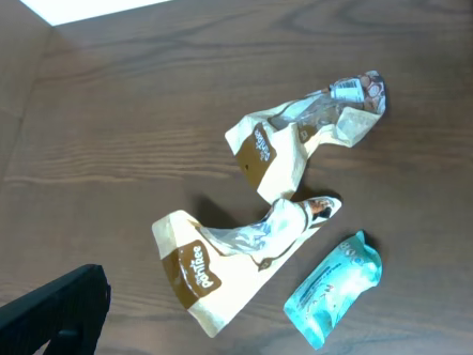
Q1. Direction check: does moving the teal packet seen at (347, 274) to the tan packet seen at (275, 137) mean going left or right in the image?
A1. Left

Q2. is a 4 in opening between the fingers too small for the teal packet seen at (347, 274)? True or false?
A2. False

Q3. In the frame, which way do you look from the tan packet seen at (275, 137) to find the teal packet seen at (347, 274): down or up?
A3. Down

